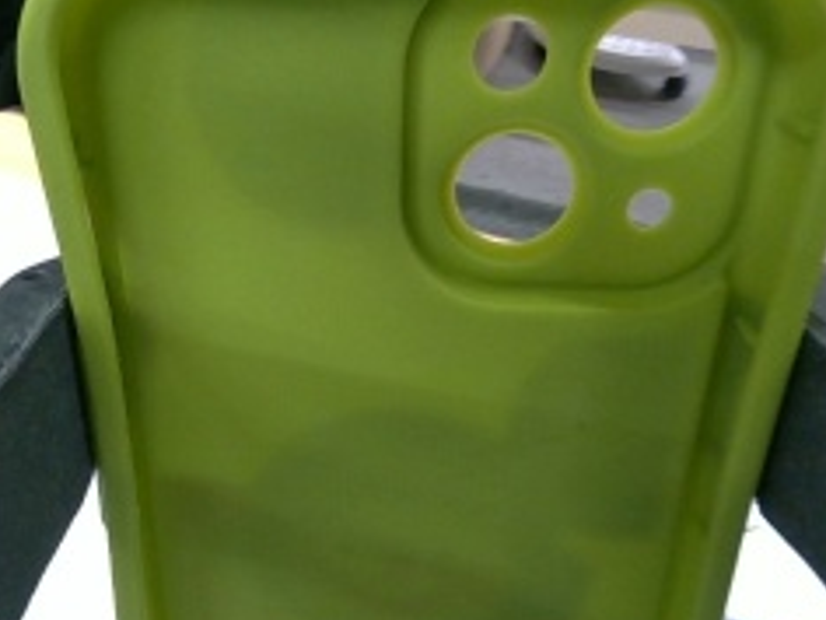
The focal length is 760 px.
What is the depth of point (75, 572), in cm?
30.0
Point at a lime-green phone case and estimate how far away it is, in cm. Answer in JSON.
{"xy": [435, 418], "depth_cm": 8.5}
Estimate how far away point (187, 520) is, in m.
0.09
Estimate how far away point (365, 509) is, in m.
0.09
